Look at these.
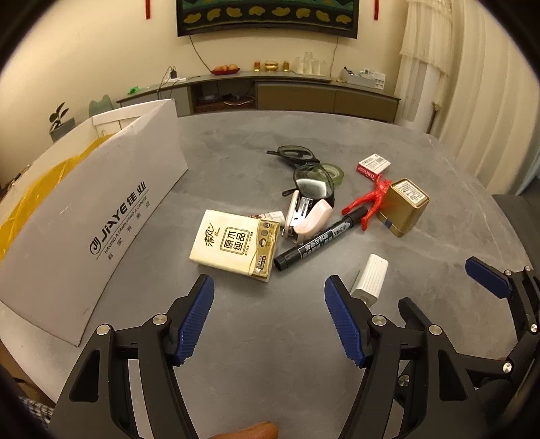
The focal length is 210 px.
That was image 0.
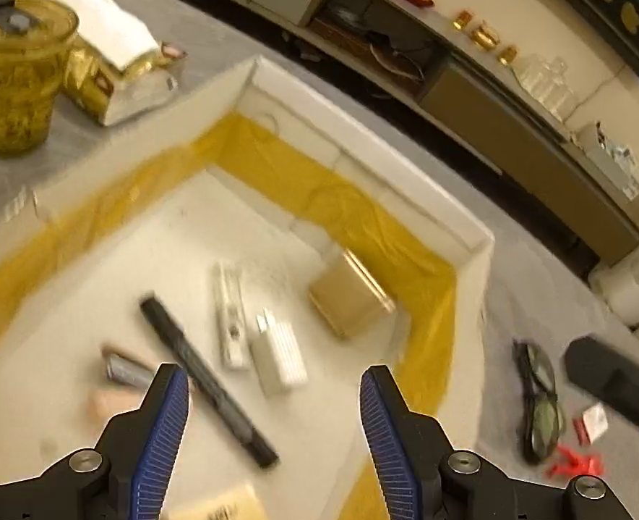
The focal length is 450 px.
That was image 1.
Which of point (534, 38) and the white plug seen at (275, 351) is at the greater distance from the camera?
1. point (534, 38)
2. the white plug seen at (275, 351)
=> 1
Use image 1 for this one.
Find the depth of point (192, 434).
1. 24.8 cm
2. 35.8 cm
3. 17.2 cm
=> 1
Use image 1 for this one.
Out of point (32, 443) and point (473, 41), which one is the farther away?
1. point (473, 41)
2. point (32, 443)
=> 1
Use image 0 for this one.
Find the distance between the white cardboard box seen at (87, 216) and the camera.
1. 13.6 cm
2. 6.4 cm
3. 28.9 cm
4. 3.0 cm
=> 1
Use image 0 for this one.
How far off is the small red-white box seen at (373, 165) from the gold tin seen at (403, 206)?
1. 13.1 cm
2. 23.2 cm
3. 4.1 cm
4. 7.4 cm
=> 1
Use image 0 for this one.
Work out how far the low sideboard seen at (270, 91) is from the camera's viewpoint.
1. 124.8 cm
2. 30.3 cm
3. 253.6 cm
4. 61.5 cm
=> 1
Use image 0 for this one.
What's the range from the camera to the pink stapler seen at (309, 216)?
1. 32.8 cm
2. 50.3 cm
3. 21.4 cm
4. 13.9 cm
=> 3
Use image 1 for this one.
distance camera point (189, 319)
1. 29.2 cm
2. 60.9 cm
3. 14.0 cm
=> 1
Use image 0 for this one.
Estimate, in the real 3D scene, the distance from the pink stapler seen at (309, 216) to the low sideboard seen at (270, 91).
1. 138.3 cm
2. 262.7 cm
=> 1
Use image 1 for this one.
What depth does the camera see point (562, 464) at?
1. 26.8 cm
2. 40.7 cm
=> 2
